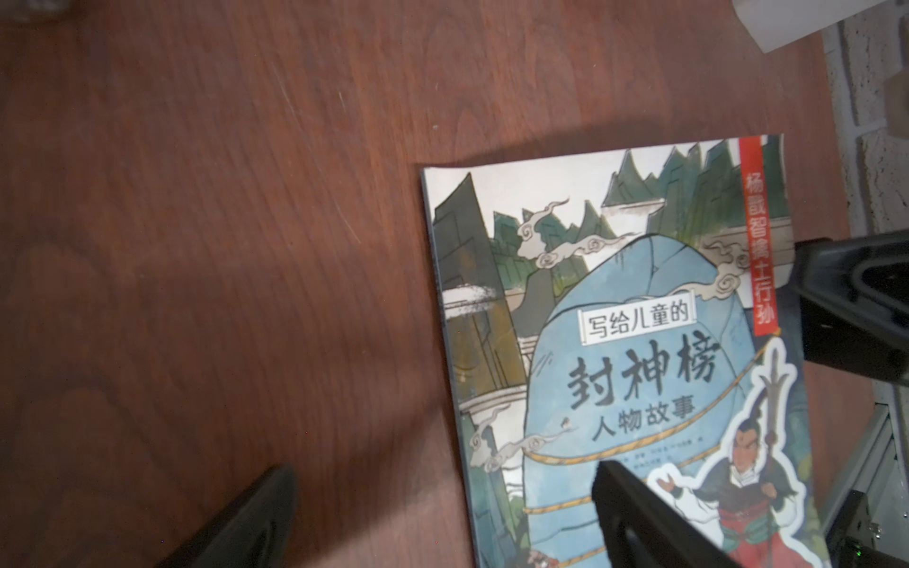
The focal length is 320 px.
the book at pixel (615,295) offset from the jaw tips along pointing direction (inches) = 2.7
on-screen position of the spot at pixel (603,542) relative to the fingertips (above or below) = below
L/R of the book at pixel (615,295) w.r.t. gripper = right
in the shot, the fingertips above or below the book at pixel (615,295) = below
